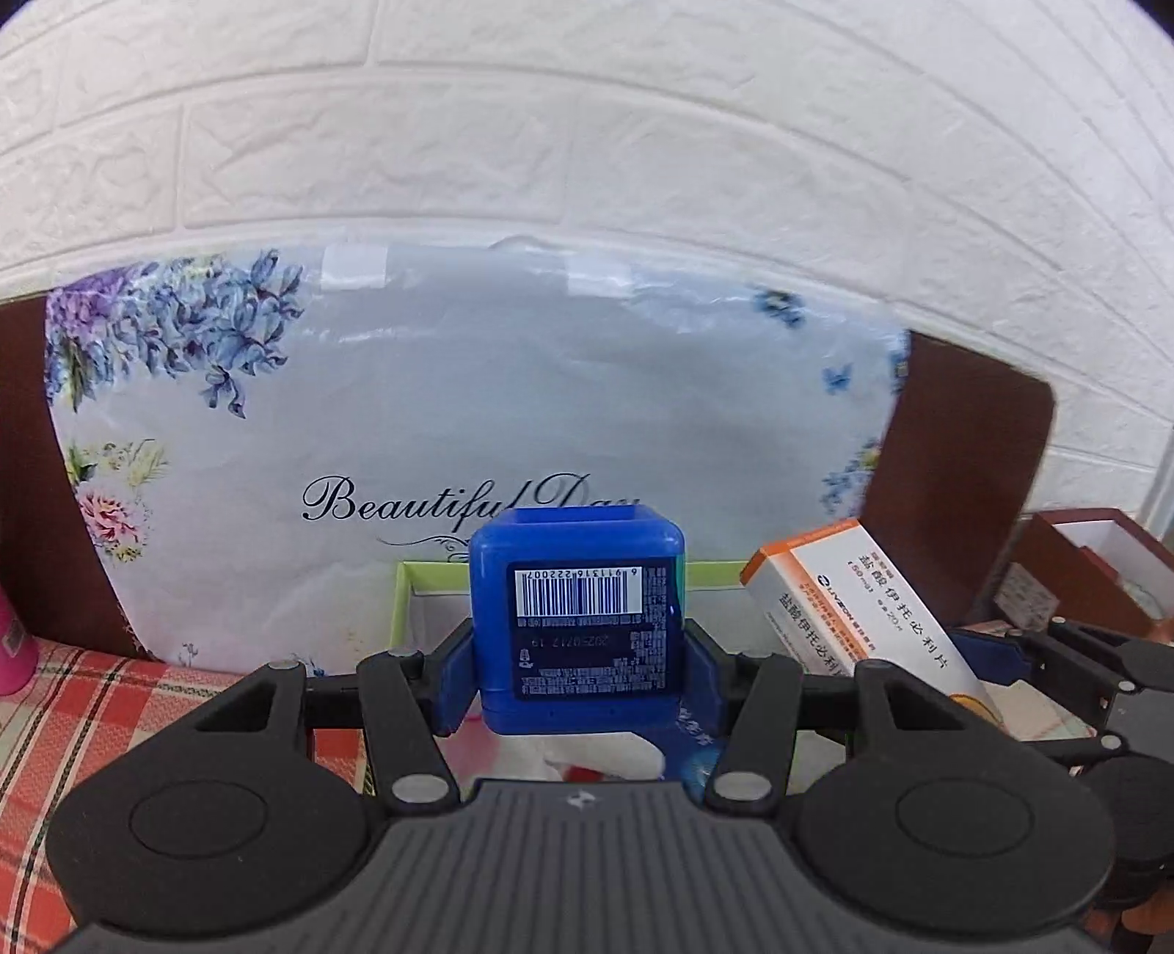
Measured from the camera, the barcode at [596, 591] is 12.1cm away.
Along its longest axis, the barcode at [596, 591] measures 2.8cm.
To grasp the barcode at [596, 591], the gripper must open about 1.1cm.
